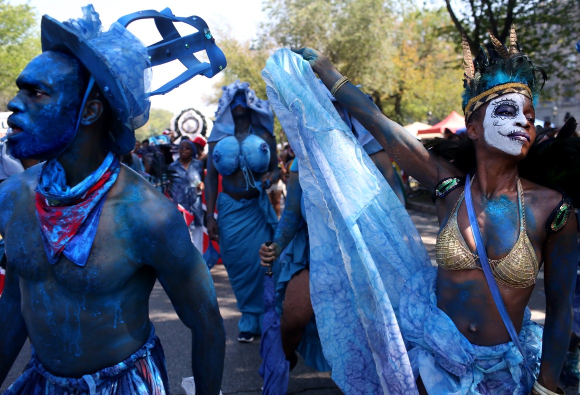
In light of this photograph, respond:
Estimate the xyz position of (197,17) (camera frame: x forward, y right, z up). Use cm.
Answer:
(186, -32, 63)

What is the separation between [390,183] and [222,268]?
484 centimetres

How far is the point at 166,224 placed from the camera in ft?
5.28

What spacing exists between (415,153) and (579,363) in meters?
2.44

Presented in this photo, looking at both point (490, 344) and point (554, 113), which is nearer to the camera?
point (490, 344)

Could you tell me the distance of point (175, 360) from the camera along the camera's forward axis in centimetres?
441

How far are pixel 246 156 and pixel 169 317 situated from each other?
1899mm

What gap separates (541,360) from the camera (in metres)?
2.18

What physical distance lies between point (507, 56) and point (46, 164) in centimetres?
183

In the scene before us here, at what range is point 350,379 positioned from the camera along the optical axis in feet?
8.36

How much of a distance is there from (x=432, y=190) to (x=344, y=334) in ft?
2.61

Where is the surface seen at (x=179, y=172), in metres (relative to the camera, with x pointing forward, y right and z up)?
(7.55, -1.56, 0.35)

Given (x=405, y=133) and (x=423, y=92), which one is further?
(x=423, y=92)

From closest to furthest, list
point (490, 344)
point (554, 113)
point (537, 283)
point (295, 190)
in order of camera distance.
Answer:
point (490, 344)
point (295, 190)
point (537, 283)
point (554, 113)

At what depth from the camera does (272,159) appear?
5484 millimetres

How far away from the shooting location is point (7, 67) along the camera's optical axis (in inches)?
994

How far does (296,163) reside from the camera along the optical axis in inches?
129

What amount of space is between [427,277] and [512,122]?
2.54 ft

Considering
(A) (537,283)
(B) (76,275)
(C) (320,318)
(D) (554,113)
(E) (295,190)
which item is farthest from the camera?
(D) (554,113)

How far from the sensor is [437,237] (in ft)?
7.78

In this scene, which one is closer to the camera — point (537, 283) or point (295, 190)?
point (295, 190)

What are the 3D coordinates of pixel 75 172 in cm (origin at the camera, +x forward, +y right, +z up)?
(162, -65, 8)

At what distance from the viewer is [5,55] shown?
25.4 meters
